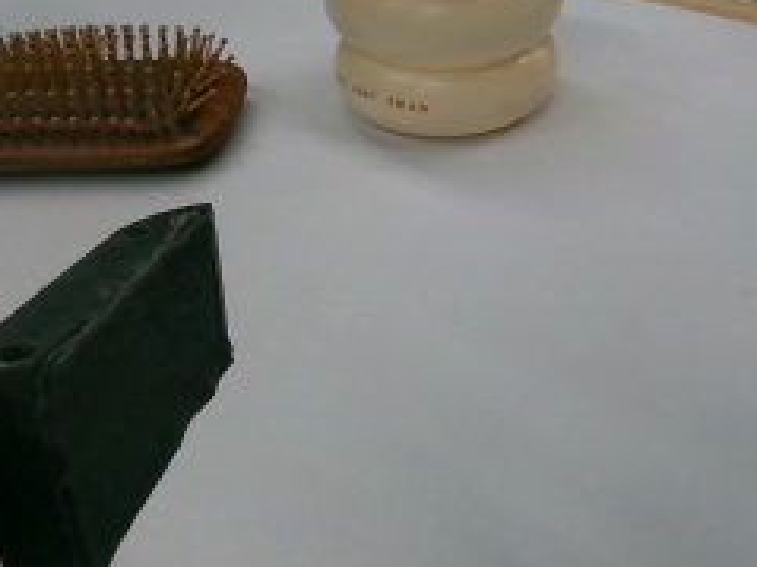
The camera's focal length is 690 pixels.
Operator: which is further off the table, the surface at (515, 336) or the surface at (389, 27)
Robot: It's the surface at (389, 27).
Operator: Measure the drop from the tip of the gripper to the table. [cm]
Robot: The tips are 8.5 cm up.
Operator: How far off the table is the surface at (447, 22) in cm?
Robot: It's 5.5 cm up.
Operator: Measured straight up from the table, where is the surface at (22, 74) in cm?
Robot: Its height is 3.2 cm.
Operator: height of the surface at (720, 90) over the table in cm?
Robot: Its height is 0.0 cm.
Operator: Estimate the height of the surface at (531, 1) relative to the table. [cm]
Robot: It's 5.7 cm up.
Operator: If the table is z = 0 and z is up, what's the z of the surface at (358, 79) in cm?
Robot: Its height is 2.5 cm.
